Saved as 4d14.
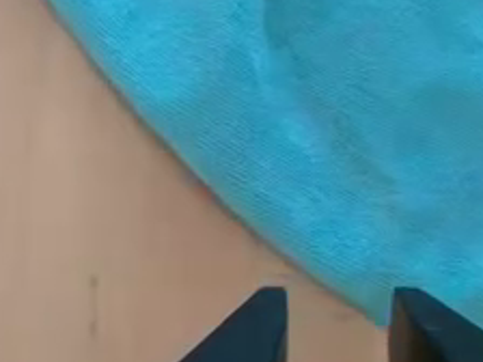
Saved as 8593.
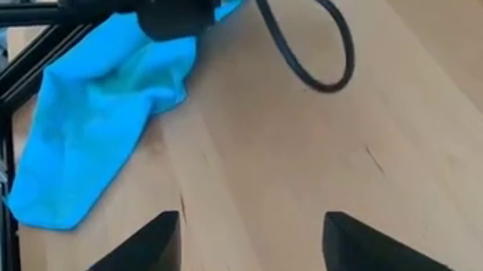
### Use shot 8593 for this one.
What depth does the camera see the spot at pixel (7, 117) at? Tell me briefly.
The depth is 62.9 cm.

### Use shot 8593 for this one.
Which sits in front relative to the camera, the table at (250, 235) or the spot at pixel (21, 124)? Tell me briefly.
The table at (250, 235) is the nearer one.

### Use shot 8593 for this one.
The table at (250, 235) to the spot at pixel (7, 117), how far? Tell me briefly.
About 44.7 cm, straight-line.

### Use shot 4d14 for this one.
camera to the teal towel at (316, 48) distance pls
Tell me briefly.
32.3 cm or so.

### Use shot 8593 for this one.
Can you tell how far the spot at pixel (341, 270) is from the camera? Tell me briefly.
Depth: 9.5 cm.

